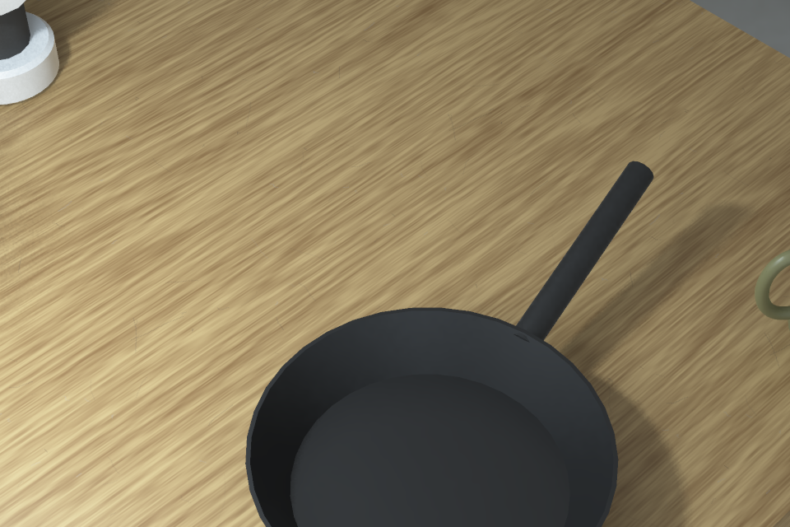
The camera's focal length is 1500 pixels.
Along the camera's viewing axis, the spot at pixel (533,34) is 132 centimetres out.
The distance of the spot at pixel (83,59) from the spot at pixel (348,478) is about 49 centimetres.
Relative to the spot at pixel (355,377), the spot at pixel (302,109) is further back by 21 centimetres.
